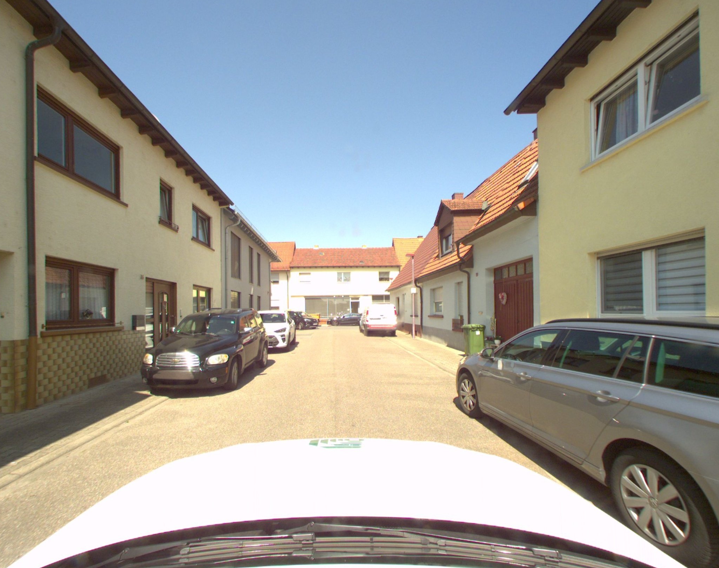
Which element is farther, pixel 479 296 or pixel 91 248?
pixel 479 296

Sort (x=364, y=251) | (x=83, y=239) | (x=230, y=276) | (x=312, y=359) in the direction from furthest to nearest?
(x=364, y=251) → (x=230, y=276) → (x=312, y=359) → (x=83, y=239)

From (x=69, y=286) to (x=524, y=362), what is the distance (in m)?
7.91

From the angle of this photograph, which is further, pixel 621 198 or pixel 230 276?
pixel 230 276

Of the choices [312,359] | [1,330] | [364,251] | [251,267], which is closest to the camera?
[1,330]

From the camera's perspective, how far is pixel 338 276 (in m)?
39.1

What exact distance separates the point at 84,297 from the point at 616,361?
8930mm

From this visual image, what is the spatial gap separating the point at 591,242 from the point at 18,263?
9.82 meters

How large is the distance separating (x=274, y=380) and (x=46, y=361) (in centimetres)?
407

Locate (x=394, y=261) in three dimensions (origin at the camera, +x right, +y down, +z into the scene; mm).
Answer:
(3761, -2414, 39659)

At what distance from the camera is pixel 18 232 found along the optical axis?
496 cm

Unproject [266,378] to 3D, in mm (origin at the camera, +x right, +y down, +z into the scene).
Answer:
(-2158, 2135, 7485)

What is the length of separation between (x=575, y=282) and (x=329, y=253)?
118 ft

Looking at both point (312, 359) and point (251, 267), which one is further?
point (251, 267)

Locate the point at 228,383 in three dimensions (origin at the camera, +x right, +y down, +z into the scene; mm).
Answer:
(-2555, 1909, 6259)

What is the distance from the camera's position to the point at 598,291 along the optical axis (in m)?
6.82

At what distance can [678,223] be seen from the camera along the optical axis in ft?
17.1

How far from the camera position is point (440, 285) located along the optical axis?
51.4 feet

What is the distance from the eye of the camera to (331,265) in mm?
38447

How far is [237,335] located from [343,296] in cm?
3132

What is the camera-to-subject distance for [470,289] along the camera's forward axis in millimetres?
12352

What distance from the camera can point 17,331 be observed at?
4.82 metres

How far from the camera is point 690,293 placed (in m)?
5.28
